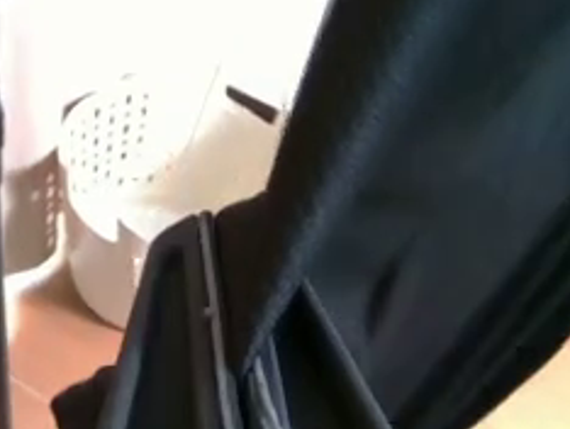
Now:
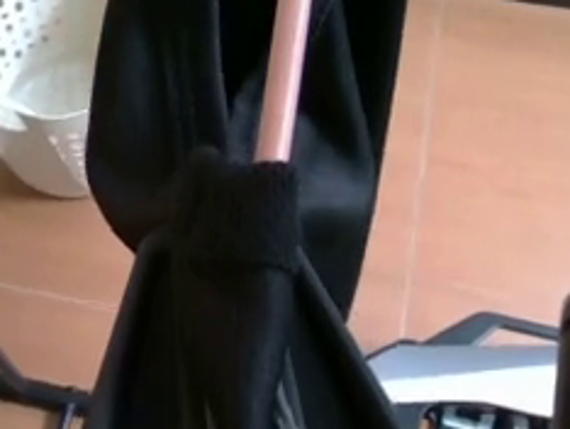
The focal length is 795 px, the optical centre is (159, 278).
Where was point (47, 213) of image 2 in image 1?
[89, 333]
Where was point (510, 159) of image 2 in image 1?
out of view
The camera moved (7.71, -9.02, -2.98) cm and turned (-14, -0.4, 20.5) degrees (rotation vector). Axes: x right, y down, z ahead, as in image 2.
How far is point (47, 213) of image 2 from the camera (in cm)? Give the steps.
In image 1: (89, 333)
Lens distortion: small
Corrected for the turn = (89, 333) rotated by (14, 0.4, -20.5) degrees = (83, 162)
Parallax in y = 162 - 213 = -51 px
Pixels from centre = 162 - 278 = -116 px
Depth = (focal length * move down - pixels from centre * move ahead) / parallax = (795 * (-9.02) - (-116) * (-2.98)) / (-51) = (-7170.9 - 345.68) / (-51) = -7516.58 / (-51) = 147.4 cm
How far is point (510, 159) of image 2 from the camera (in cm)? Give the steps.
In image 1: out of view, so can't triangulate
Depth ≈ 145.8 cm
